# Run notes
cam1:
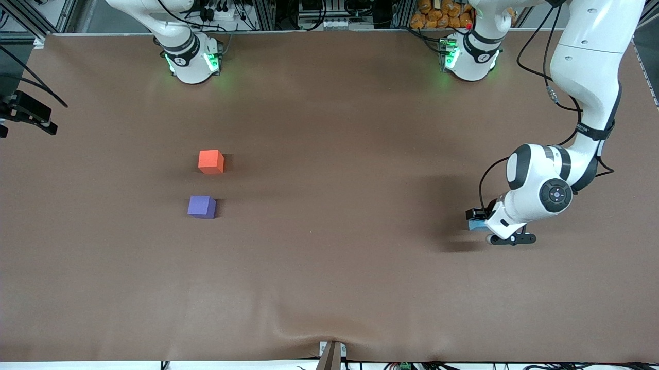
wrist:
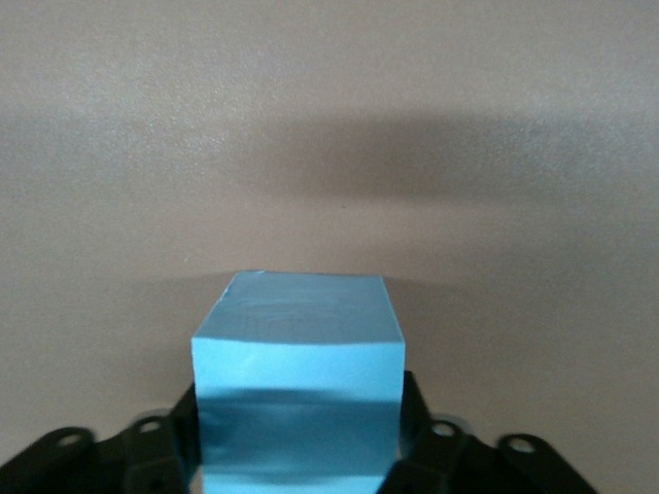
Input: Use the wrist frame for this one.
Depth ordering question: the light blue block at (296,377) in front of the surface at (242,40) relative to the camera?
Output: Yes.
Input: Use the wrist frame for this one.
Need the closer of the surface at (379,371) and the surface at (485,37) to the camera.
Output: The surface at (379,371).
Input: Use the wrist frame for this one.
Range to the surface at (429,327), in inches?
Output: Around 6.8 inches.
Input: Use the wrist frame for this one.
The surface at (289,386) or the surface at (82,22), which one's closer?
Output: The surface at (289,386).
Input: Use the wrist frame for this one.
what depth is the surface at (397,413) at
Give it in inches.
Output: Around 4.8 inches.
